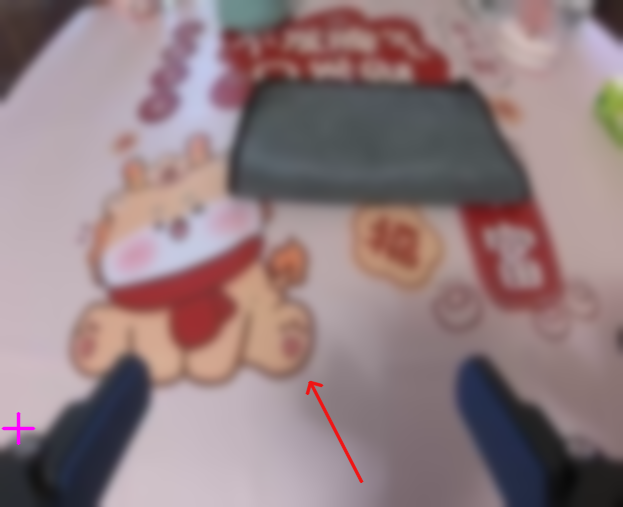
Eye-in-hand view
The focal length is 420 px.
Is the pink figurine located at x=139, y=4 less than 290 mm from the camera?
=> Nope.
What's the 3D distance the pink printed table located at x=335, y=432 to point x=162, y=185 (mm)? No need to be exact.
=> 290
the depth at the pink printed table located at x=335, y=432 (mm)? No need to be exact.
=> 283
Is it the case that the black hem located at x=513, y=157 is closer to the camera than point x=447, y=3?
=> Yep.
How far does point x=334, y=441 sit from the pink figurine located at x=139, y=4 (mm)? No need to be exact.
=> 682
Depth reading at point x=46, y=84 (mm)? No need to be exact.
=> 526
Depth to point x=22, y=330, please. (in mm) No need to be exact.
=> 318
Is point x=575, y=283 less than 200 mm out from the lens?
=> Nope.
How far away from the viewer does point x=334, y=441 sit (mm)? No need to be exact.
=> 280
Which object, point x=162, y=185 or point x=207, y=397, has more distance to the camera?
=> point x=162, y=185
